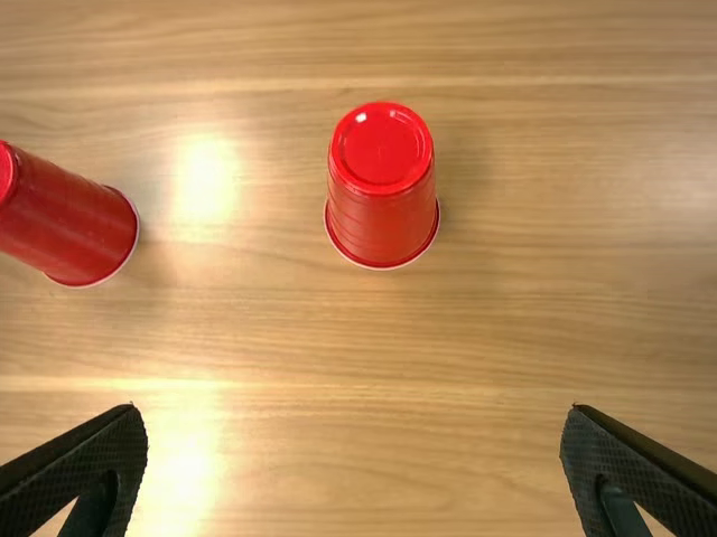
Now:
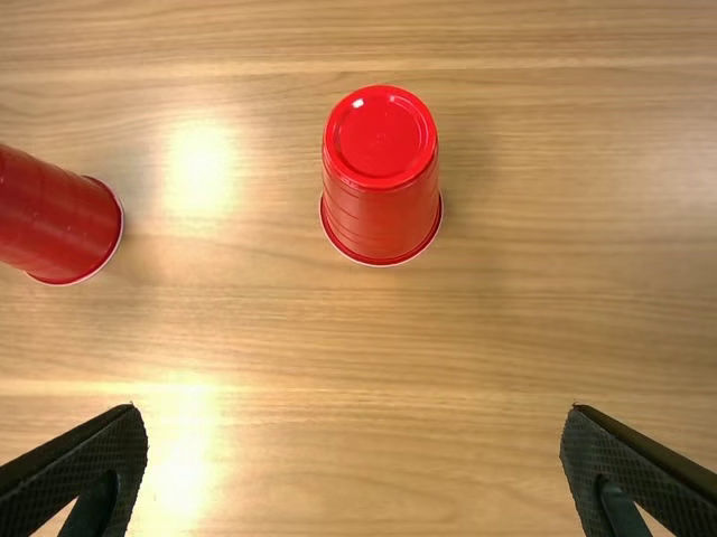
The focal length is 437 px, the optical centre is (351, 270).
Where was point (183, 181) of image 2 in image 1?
[195, 190]
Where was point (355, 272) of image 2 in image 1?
[358, 275]
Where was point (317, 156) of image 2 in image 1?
[322, 166]
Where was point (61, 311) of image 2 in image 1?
[79, 312]
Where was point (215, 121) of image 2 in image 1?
[226, 134]
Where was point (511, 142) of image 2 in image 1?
[503, 153]
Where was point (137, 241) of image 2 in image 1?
[152, 246]
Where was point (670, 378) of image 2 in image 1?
[653, 373]
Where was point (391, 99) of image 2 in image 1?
[391, 114]
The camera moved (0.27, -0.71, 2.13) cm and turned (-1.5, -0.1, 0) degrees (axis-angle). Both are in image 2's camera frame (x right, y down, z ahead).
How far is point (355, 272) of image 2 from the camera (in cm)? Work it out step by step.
In image 1: (358, 275)
Lens distortion: small
Corrected for the turn = (358, 275) rotated by (1.5, 0.1, 0) degrees = (359, 264)
Disparity in y = 264 - 272 = -8 px, too small to triangulate
Depth ~ 33.4 cm
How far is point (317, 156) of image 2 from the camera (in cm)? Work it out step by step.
In image 1: (322, 166)
Lens distortion: small
Corrected for the turn = (322, 166) rotated by (1.5, 0.1, 0) degrees = (323, 154)
Disparity in x = 323 - 317 = 6 px, too small to triangulate
Depth ~ 35.6 cm
